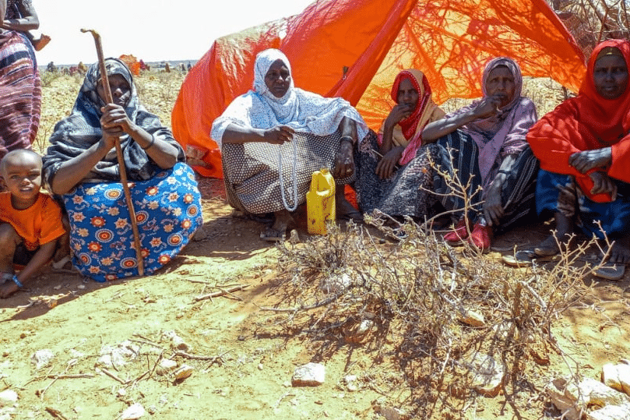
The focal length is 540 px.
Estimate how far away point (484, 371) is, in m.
1.90
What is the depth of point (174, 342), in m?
2.24
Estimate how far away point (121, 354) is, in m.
2.22
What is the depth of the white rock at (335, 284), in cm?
245.7
